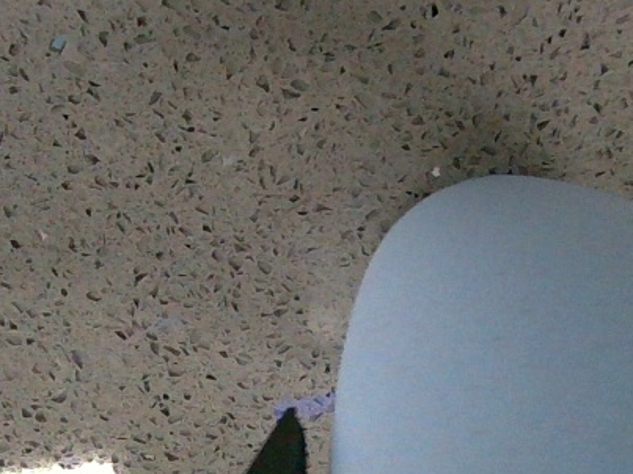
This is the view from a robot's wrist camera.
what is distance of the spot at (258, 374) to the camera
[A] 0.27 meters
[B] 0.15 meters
B
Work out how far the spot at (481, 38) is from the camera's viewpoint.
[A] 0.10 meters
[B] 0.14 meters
B
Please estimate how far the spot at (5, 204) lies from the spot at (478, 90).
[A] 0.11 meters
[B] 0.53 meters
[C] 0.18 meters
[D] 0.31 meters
A
